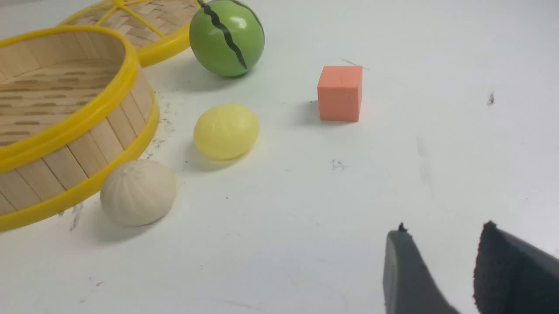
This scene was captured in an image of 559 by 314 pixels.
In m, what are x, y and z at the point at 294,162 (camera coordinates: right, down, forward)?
(0.005, -0.001, 0.313)

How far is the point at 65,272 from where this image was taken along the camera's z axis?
0.27 metres

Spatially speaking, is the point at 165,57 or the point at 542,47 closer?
the point at 542,47

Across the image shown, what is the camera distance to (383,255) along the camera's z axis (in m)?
0.24

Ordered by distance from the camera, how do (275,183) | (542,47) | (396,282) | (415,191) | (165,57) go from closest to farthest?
(396,282) → (415,191) → (275,183) → (542,47) → (165,57)

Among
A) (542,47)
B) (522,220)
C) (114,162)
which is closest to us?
(522,220)

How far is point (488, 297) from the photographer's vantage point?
10.3 cm

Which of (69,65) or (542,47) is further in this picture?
(69,65)

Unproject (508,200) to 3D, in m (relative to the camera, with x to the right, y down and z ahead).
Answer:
(0.142, 0.023, 0.255)

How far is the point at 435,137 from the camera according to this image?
30.9cm

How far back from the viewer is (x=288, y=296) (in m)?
0.23

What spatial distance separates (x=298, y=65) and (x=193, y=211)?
20.6 centimetres

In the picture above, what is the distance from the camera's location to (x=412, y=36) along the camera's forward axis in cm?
42.5

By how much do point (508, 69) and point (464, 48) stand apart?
52 millimetres

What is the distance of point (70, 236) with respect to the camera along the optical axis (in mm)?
295

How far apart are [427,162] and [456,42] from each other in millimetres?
179

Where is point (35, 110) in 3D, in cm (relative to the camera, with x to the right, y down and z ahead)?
(-24.0, -5.1, 37.8)

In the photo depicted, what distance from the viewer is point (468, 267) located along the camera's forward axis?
0.744 feet

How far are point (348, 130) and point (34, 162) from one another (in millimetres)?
237

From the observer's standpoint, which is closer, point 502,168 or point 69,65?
point 502,168

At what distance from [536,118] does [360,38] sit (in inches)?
8.04

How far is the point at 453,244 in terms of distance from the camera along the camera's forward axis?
0.784ft

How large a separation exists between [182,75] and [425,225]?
12.38 inches
